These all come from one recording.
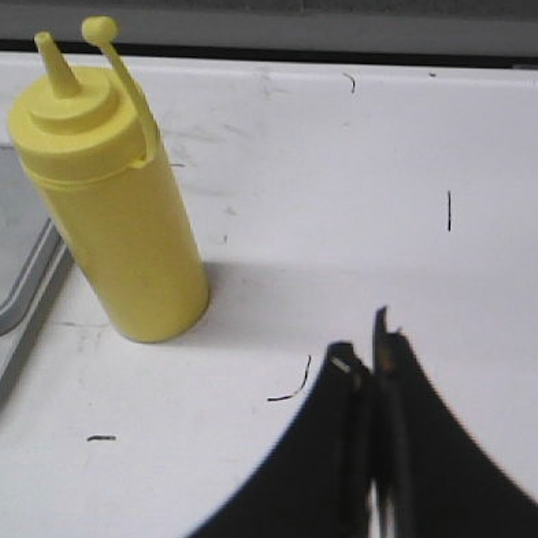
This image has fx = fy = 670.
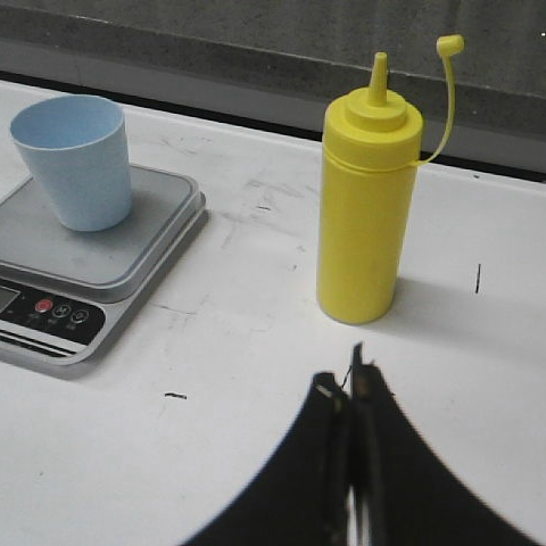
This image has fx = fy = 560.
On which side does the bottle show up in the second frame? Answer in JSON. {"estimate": "right"}
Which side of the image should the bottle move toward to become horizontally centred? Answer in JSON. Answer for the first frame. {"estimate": "right"}
